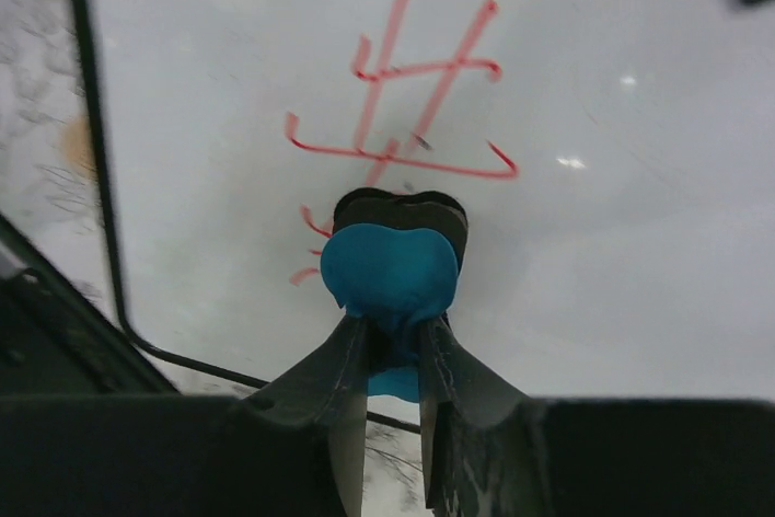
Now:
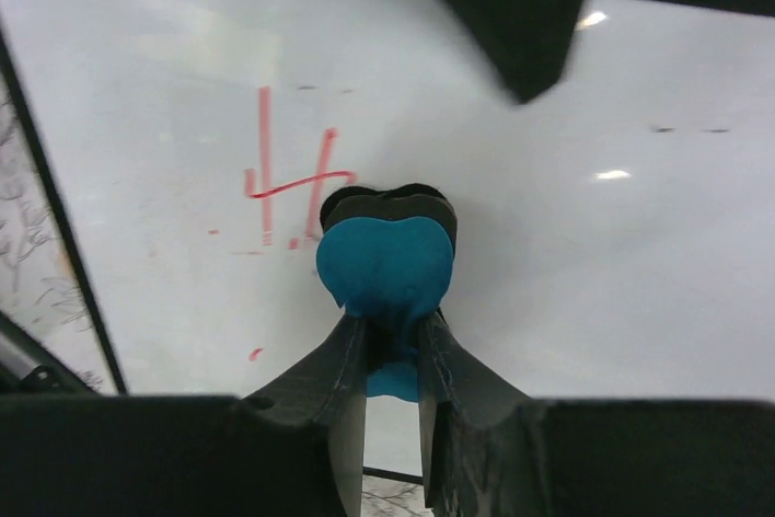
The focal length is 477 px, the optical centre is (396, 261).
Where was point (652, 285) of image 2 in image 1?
out of view
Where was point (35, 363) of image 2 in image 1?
[21, 262]
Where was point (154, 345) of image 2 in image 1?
[198, 263]
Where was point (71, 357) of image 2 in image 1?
[65, 261]
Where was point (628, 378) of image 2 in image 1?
[702, 376]
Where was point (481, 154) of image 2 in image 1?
[676, 97]
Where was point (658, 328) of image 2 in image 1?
[758, 329]
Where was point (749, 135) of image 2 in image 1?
out of view
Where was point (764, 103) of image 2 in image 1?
out of view
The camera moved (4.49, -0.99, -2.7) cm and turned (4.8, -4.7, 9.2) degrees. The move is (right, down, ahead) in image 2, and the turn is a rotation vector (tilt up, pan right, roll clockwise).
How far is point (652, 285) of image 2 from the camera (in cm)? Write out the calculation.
Match in image 1: out of view, so can't triangulate
Estimated depth ~ 16.8 cm
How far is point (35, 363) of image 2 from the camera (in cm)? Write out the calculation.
Match in image 1: (21, 262)
Lens distortion: small
Without the rotation = (21, 262) rotated by (-4.8, 4.7, -9.2) degrees = (85, 355)
Shift in x = 85 - 35 = 50 px
Pixels from centre = 85 - 396 = -311 px
Depth = (focal length * move right - pixels from centre * move ahead) / shift = (477 * 4.49 - (-311) * (-2.7)) / 50 = (2141.73 - 839.7) / 50 = 1302.03 / 50 = 26.0 cm
